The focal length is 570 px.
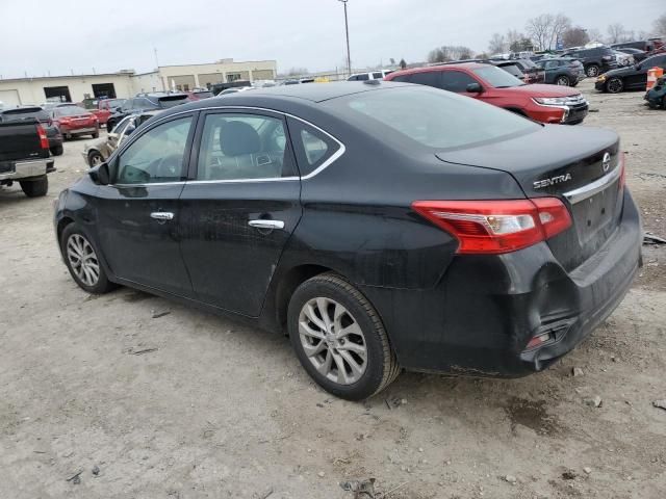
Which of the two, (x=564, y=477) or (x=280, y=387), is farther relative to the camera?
(x=280, y=387)

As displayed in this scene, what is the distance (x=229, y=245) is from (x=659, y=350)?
2.67m

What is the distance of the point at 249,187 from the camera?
11.1ft

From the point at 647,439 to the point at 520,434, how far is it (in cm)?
57

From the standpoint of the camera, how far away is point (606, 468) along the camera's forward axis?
8.38 feet

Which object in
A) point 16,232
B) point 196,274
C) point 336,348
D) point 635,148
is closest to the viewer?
point 336,348

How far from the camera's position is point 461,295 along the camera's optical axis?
2553 millimetres

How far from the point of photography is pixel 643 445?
2.68 m

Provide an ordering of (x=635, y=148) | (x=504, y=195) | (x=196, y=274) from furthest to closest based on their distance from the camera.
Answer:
(x=635, y=148)
(x=196, y=274)
(x=504, y=195)

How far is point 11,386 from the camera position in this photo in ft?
12.3

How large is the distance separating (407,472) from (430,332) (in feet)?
2.15

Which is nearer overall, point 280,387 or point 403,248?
point 403,248

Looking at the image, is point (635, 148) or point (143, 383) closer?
point (143, 383)

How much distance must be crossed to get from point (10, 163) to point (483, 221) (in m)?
9.94

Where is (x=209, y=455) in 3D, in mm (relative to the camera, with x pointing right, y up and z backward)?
(-620, -1038, -2885)

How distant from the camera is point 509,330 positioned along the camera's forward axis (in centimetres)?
250

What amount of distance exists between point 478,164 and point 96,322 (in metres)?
3.42

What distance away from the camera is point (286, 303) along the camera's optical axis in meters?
3.40

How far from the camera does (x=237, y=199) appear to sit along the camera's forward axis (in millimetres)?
3406

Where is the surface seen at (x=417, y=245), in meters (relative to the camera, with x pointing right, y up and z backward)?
(0.38, 0.02, -2.60)

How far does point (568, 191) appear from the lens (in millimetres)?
2643

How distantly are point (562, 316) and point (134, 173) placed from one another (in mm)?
3223

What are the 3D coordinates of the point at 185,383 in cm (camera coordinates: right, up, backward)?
(-93, -84, -361)
